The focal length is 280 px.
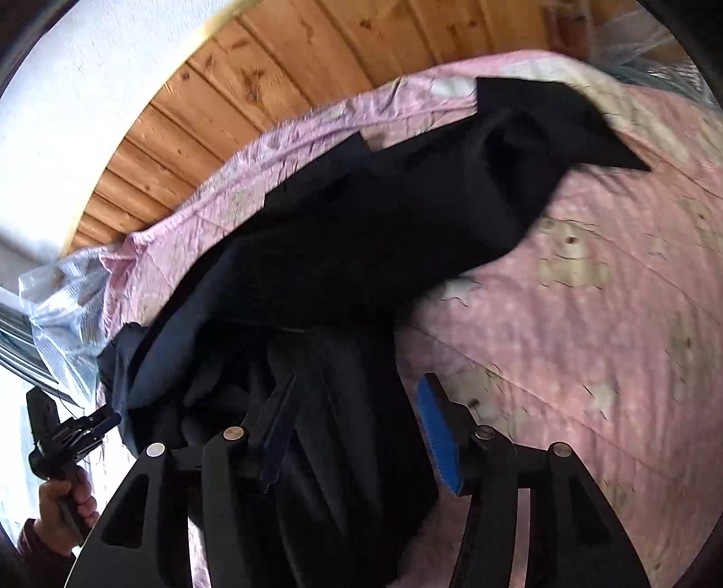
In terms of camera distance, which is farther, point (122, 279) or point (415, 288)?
point (122, 279)

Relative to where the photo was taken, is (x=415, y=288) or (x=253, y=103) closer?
(x=415, y=288)

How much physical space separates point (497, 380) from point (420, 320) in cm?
5.4

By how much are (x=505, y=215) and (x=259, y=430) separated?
0.164 metres

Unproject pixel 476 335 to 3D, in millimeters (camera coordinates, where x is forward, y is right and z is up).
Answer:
(135, 60, -15)

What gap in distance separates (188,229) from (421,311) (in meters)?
0.390

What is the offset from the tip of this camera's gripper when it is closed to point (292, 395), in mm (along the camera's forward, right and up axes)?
(-34, -26, 5)

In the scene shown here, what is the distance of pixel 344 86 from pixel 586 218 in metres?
0.333

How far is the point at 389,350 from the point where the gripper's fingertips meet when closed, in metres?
0.034

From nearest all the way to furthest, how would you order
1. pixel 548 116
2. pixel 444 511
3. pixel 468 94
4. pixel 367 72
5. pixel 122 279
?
pixel 444 511 < pixel 548 116 < pixel 468 94 < pixel 367 72 < pixel 122 279

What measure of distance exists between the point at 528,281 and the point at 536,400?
62 mm

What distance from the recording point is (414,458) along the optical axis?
129 millimetres

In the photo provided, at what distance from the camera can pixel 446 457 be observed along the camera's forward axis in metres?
0.069

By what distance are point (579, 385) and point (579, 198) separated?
113 millimetres

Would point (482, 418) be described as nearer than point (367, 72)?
Yes

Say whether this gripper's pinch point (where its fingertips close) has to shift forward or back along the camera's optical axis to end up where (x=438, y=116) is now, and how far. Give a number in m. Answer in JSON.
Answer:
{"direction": "forward", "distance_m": 0.073}

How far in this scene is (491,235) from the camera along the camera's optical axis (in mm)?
147

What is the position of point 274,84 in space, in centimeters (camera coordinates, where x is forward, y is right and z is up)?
(27.5, -11.5, 30.0)

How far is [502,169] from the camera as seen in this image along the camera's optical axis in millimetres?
150

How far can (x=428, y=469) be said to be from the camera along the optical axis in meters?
0.128

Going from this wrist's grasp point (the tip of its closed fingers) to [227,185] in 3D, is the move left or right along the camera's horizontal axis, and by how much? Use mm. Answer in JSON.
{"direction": "left", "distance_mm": 194}

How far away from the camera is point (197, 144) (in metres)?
0.345

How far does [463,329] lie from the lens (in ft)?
0.458

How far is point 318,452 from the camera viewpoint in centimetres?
13.1

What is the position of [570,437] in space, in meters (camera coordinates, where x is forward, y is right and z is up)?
(0.094, 0.101, -0.063)

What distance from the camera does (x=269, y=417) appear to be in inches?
3.08

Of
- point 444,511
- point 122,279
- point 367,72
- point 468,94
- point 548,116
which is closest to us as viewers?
point 444,511
